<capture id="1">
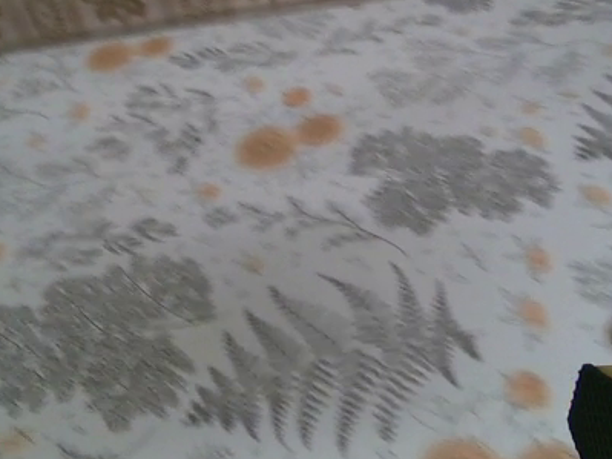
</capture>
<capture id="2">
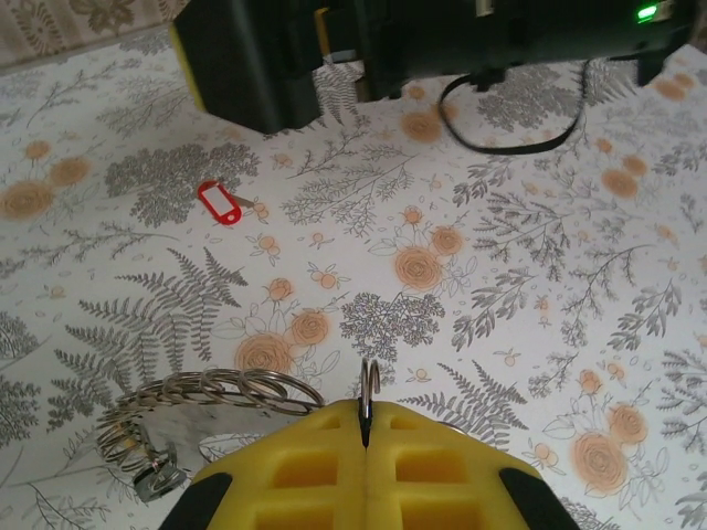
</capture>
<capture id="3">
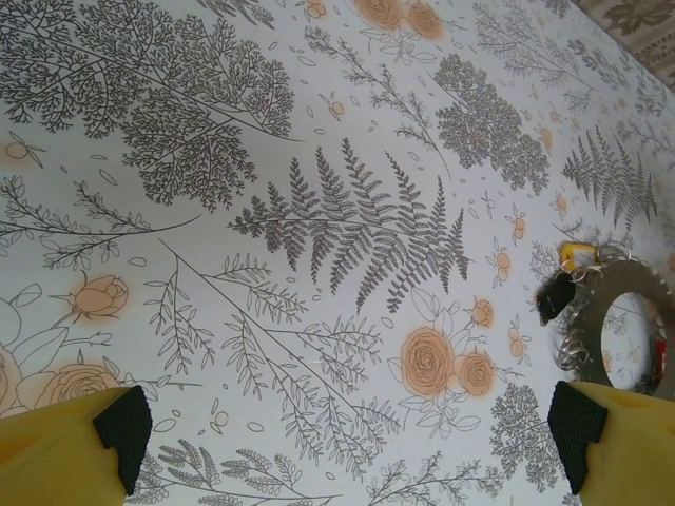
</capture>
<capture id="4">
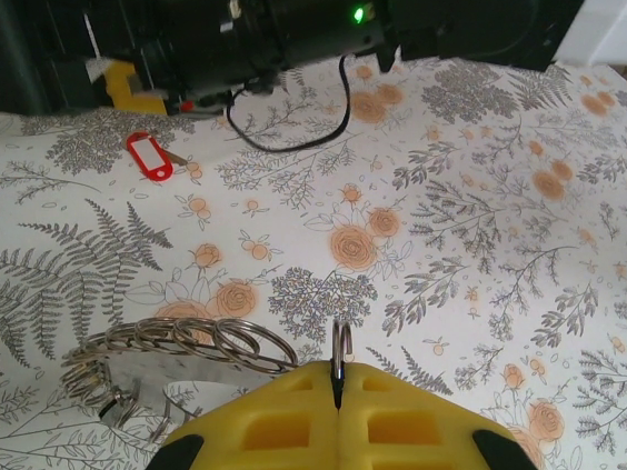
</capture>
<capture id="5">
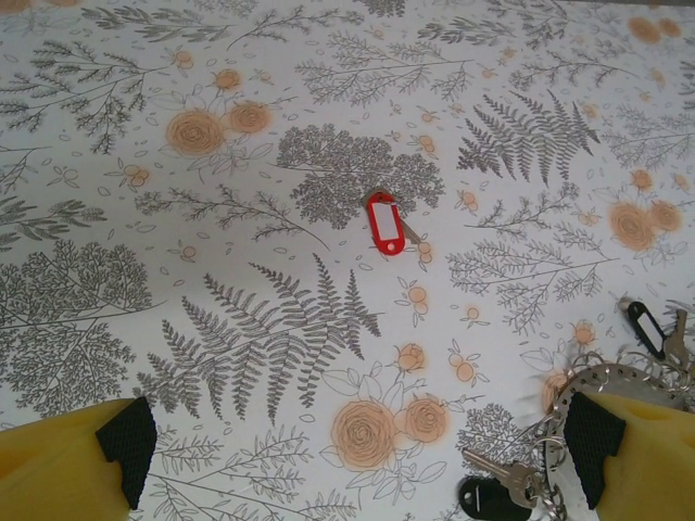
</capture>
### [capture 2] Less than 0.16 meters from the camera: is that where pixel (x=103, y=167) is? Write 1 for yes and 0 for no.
0

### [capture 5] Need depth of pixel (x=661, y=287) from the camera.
It's 0.348 meters away.

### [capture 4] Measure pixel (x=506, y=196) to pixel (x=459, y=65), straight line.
roughly 0.205 meters

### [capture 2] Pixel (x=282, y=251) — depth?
The camera is 0.357 meters from pixel (x=282, y=251).

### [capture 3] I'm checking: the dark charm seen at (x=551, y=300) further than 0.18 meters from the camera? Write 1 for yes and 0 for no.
1

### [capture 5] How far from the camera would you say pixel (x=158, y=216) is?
0.280 meters, roughly.

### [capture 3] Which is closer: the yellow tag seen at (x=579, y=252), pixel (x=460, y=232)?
Pixel (x=460, y=232) is nearer.

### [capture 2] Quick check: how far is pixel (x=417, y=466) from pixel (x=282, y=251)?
About 0.297 meters, straight-line.

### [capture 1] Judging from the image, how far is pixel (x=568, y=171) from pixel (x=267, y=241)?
It's about 0.196 meters.

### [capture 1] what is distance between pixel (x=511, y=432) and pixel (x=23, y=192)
Roughly 0.342 meters in a straight line.

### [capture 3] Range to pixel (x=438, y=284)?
It's 0.259 meters away.

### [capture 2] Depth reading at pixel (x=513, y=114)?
Estimated at 0.488 meters.

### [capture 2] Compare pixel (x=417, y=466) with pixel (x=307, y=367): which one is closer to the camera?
It's pixel (x=417, y=466).

